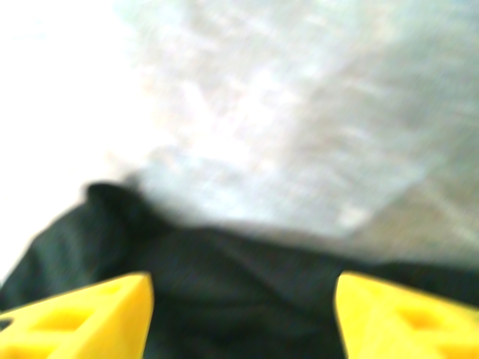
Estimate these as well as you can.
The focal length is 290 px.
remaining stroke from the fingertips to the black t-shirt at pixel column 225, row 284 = 19 mm
